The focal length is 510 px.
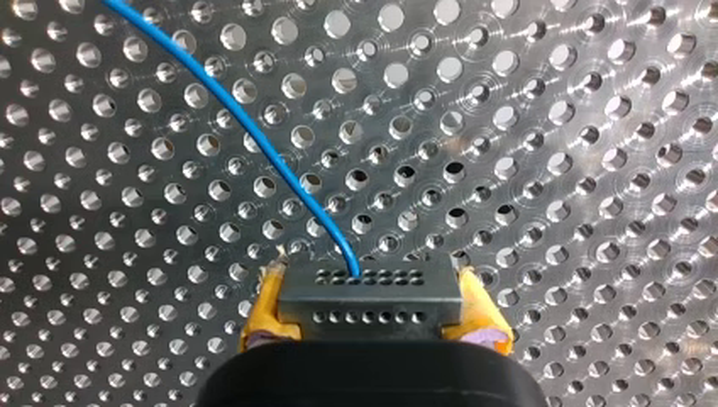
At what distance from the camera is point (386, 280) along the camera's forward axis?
121mm

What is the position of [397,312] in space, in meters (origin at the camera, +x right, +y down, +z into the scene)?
(0.008, 0.021, 0.115)

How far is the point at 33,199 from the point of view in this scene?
231mm

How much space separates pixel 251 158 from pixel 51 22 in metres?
0.092

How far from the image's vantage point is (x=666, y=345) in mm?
228

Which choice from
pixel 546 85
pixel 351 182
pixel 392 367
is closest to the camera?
pixel 392 367

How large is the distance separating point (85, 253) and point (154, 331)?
0.168 feet

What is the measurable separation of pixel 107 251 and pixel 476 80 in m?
0.181

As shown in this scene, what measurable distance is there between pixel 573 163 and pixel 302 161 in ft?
0.354

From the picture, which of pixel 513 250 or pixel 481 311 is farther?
pixel 513 250

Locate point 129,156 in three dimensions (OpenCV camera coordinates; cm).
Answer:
(-9.9, -2.6, 21.8)

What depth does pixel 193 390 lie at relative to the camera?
0.267m

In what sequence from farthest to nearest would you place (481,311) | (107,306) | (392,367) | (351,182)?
(107,306)
(351,182)
(481,311)
(392,367)

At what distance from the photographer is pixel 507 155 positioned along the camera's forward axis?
0.202m

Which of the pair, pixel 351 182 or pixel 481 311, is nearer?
pixel 481 311

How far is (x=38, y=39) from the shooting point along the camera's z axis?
202 millimetres

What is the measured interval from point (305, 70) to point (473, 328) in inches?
4.91

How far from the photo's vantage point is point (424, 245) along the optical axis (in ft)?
0.724

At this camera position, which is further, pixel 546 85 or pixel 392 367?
pixel 546 85

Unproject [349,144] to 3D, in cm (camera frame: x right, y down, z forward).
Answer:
(-0.5, -2.9, 20.6)

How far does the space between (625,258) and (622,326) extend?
1.33 inches

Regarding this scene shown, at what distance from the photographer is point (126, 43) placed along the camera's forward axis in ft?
0.654

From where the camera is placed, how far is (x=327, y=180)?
0.699 feet
